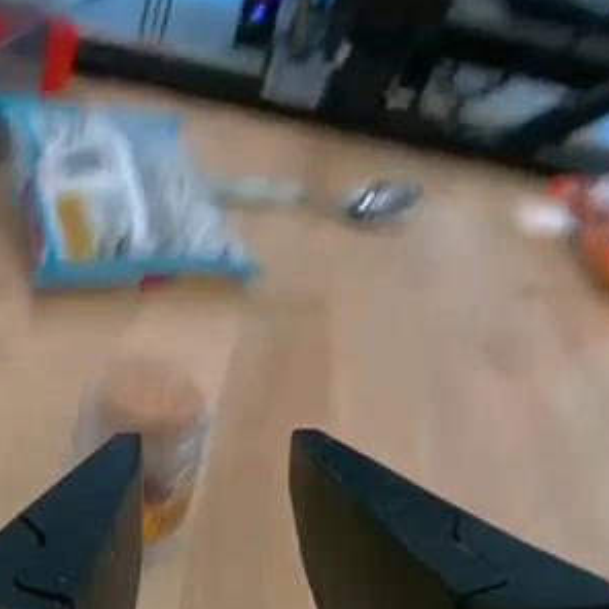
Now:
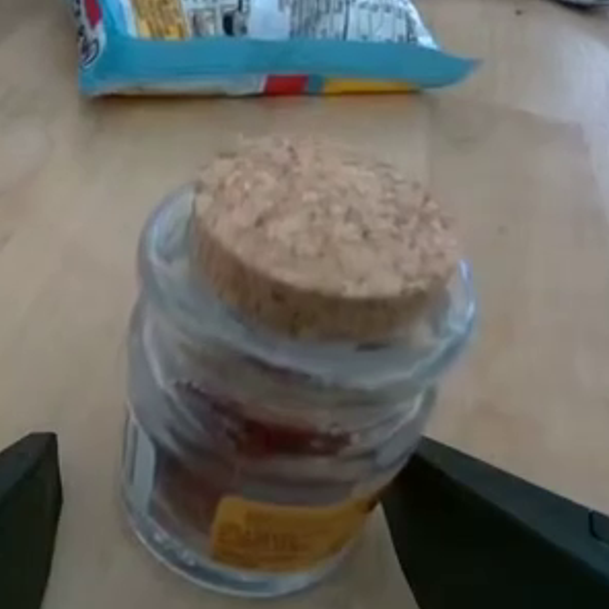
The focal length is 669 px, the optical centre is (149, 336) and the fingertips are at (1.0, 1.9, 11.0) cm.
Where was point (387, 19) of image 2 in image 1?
[213, 242]
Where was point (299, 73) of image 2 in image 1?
[161, 273]
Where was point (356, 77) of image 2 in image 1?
[196, 273]
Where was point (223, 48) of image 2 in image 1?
[114, 266]
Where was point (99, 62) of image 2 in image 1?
[42, 271]
